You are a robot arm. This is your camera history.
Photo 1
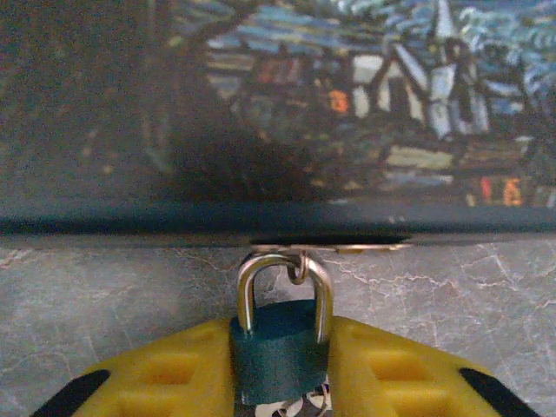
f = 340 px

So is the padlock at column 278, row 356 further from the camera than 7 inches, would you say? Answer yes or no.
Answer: no
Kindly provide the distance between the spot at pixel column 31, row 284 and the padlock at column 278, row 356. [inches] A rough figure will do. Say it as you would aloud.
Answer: three inches
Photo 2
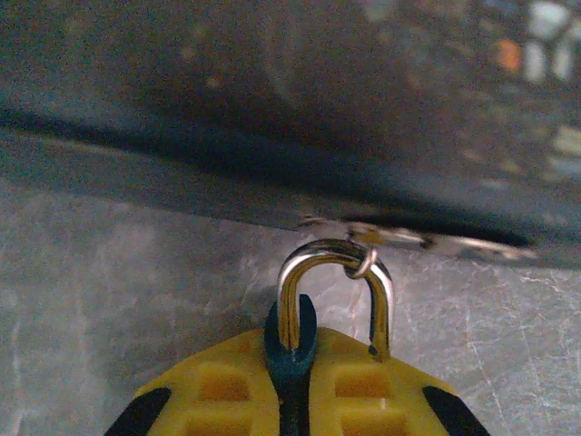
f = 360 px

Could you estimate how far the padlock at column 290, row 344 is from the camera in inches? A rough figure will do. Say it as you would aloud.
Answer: three inches
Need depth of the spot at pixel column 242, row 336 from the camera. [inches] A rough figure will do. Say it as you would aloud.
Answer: three inches
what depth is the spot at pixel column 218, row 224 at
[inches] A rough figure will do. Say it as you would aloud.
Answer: four inches
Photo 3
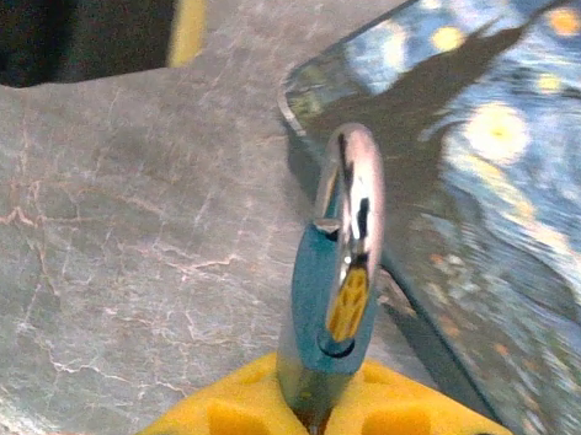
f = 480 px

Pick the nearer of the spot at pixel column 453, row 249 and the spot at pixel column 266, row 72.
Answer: the spot at pixel column 453, row 249
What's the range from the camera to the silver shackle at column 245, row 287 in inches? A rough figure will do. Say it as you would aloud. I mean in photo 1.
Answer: three inches
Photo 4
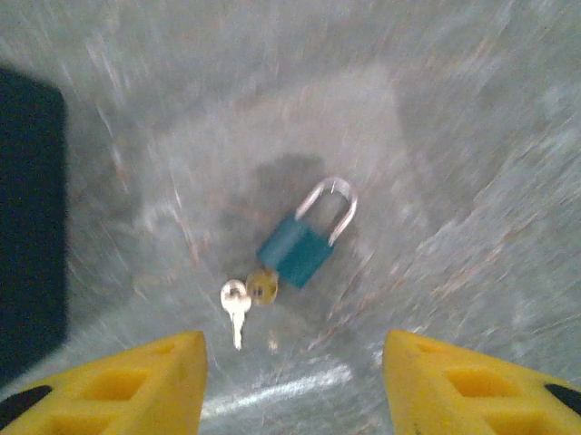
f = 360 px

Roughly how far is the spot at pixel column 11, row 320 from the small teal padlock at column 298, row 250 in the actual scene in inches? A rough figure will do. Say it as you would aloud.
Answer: five inches
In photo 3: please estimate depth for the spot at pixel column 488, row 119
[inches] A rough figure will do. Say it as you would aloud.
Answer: seven inches
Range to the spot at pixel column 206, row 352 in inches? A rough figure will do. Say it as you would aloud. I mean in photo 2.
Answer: three inches
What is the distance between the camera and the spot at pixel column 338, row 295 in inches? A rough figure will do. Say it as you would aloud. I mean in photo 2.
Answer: four inches
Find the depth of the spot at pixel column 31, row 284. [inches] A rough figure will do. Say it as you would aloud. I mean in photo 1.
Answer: four inches
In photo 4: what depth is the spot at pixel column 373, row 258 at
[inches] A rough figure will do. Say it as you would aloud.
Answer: six inches
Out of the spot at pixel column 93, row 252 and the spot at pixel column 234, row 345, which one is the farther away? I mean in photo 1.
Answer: the spot at pixel column 93, row 252
